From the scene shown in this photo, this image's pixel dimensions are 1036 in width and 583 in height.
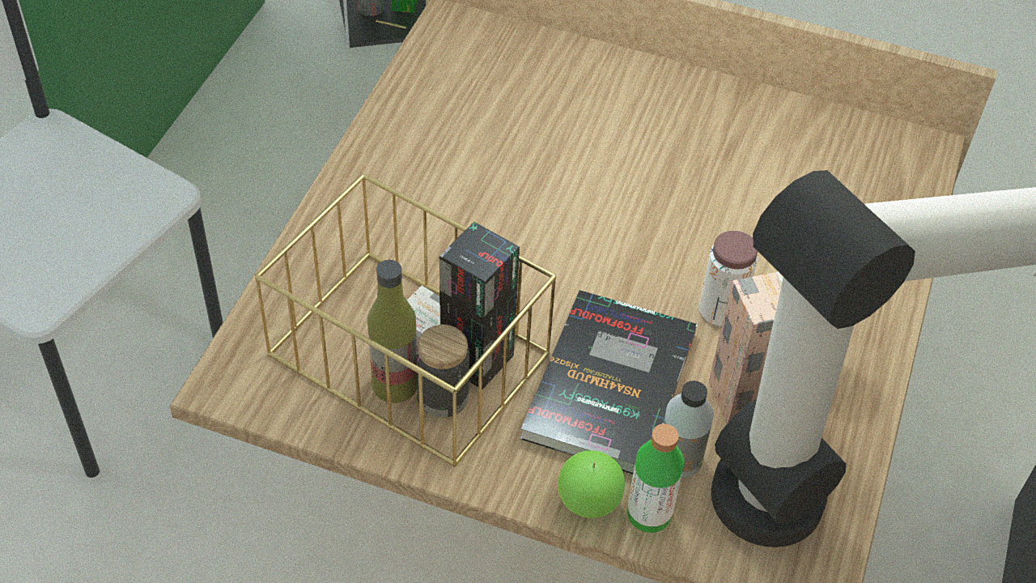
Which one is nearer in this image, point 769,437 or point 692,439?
point 769,437

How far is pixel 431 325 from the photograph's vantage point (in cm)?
189.9

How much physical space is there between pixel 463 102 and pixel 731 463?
2.599 ft

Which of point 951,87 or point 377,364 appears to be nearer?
point 377,364

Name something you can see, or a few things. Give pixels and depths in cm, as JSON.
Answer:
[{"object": "book", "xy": [609, 379], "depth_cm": 184.8}]

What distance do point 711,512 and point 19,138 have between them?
1.644 metres

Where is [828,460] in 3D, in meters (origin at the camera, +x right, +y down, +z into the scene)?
(0.357, 0.194, 1.638)

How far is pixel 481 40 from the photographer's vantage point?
2302 mm

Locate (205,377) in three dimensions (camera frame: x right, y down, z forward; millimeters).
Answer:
(-407, 112, 1857)

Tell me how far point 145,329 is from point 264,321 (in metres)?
1.291

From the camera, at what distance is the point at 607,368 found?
1860mm

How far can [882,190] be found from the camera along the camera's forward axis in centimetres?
211.8

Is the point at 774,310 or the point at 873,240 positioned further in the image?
the point at 774,310

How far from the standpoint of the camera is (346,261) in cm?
199.3

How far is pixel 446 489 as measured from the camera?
176.2 cm

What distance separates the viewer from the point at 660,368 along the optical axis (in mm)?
1862

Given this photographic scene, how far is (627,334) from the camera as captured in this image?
1896mm

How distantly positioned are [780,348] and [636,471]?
27.0 centimetres
